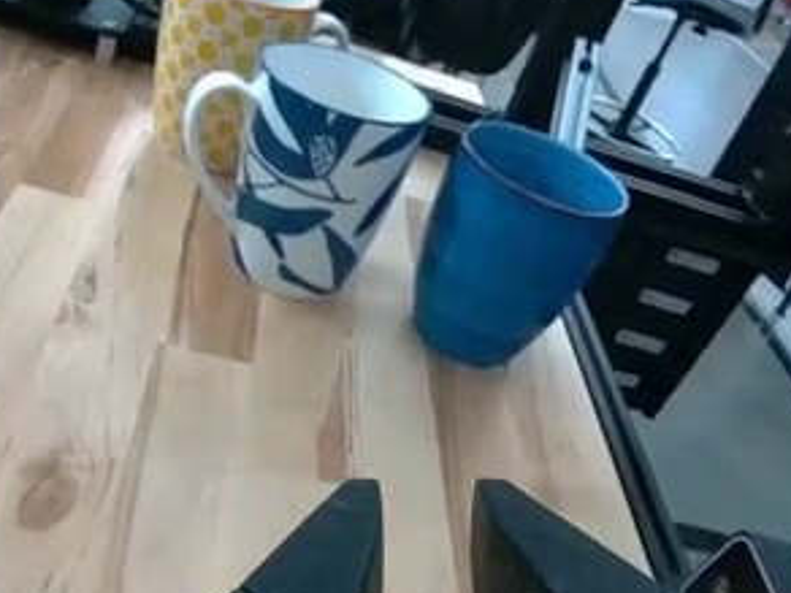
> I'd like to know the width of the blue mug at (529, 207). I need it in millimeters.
~79 mm
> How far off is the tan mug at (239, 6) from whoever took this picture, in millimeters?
~463 mm
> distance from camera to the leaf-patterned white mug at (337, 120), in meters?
~0.385 m
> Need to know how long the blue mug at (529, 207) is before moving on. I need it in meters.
~0.124 m
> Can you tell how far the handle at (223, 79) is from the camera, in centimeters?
~39.6 cm
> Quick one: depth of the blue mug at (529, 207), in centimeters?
~39.0 cm
